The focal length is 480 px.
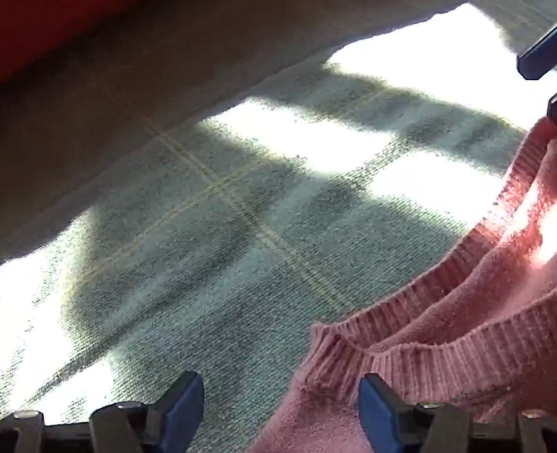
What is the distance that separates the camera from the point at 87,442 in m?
0.08

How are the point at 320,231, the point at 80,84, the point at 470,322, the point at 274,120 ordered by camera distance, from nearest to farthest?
1. the point at 470,322
2. the point at 320,231
3. the point at 274,120
4. the point at 80,84

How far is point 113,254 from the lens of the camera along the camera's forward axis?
8.77 inches

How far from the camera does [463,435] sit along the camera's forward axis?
81mm

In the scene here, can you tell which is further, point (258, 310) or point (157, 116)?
point (157, 116)

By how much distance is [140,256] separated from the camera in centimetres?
22.1

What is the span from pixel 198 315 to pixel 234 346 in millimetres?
21

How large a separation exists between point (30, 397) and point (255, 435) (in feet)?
0.34

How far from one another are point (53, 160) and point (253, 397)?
0.615 ft

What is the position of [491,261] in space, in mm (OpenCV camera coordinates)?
(96, 14, 197)

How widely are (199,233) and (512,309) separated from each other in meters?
0.15

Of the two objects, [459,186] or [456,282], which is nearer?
[456,282]

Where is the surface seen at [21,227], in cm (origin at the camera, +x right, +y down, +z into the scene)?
(-14.4, -0.2, 23.7)

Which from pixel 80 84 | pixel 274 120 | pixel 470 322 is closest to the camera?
pixel 470 322

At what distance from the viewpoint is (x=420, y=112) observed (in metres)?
0.27

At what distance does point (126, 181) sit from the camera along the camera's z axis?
249mm

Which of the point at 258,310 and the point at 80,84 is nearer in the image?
the point at 258,310

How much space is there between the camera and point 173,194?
9.49 inches

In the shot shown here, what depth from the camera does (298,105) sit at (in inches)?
10.77

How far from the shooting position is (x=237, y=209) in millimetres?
232

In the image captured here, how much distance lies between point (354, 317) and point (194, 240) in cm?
8.5

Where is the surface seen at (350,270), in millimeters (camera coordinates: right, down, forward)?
(32, 19, 209)

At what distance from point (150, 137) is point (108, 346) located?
12.7cm
